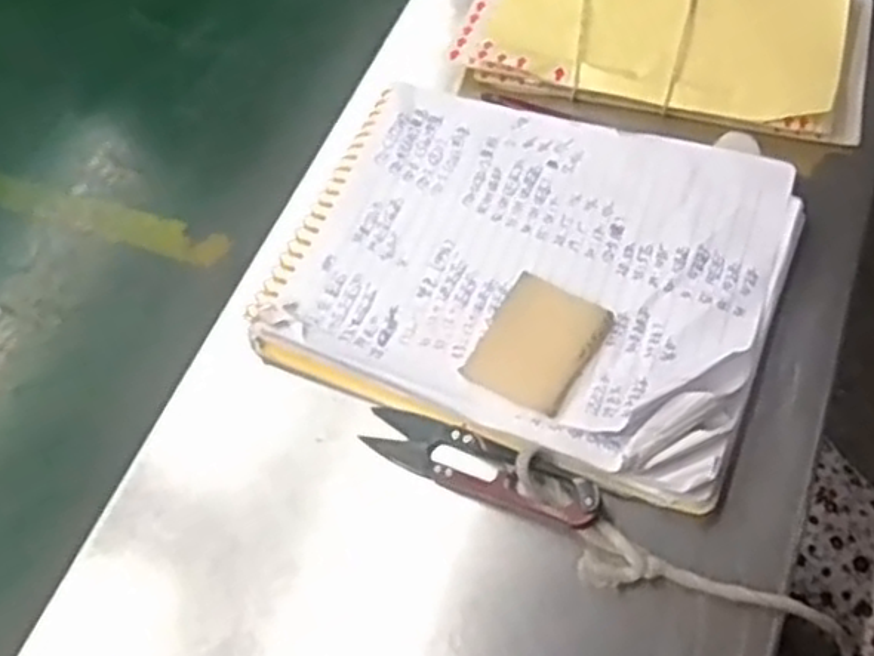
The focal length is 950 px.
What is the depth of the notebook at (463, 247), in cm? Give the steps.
Edges: (304, 215), (763, 353)
Physical size ≈ 21.6 cm
Size in the image = √((763 − 304)² + (353 − 215)²) = 479 px
Distance from the camera = focal length × physical size / size in the image = 950 × 21.6 / 479 = 42.8 cm
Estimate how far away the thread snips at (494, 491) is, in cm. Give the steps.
Edges: (362, 436), (596, 524)
Physical size ≈ 10.0 cm
Size in the image = √((596 − 362)² + (524 − 436)²) = 250 px
Distance from the camera = focal length × physical size / size in the image = 950 × 10.0 / 250 = 38.0 cm
